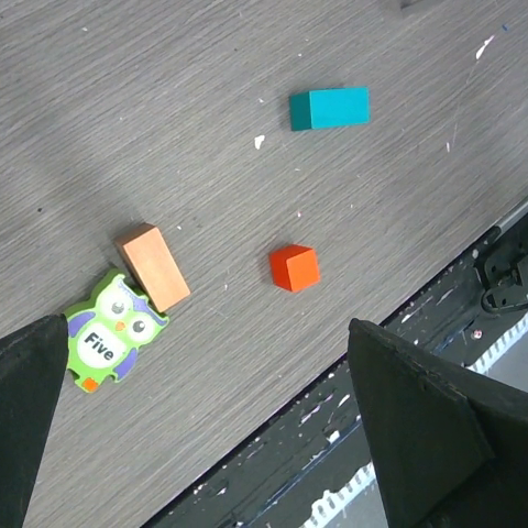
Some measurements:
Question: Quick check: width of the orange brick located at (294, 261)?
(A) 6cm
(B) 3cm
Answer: (B) 3cm

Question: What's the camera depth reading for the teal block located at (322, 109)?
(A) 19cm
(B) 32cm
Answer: (B) 32cm

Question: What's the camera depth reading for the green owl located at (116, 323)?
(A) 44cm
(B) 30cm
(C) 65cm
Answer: (B) 30cm

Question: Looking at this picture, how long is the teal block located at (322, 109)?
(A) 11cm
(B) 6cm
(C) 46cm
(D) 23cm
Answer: (B) 6cm

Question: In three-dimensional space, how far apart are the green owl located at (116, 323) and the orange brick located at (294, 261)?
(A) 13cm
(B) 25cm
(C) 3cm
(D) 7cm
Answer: (A) 13cm

